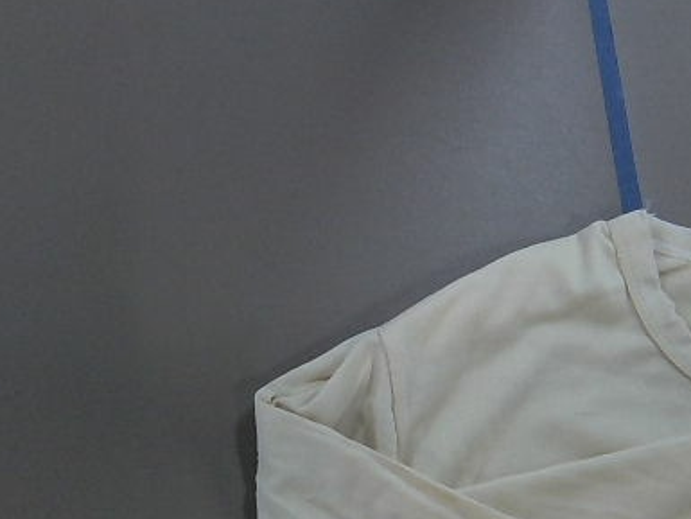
**Question:** Calculate the distance from point (411, 232) to point (453, 426). In millimetres, please. Return JSON.
**Answer:** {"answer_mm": 86}

**Question:** Straight-line distance, point (273, 340) to point (657, 35), in millimetres? Return JSON.
**Answer:** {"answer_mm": 245}

**Question:** how far away is point (273, 340) from the camera in this shot
In millimetres, please. Return JSON.
**Answer:** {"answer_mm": 339}

**Question:** How far back from point (453, 426) is point (657, 35) along the optical axis, in millimetres? Return JSON.
**Answer:** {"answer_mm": 87}

